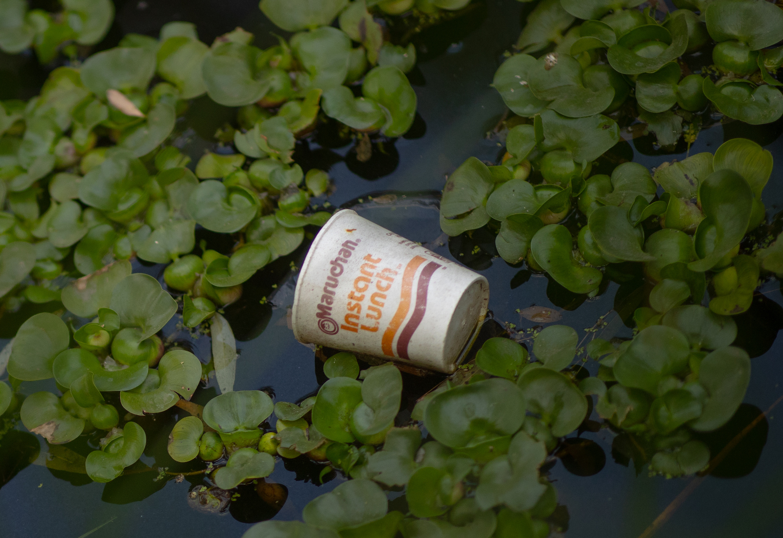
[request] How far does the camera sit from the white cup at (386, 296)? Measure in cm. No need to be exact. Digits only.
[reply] 39
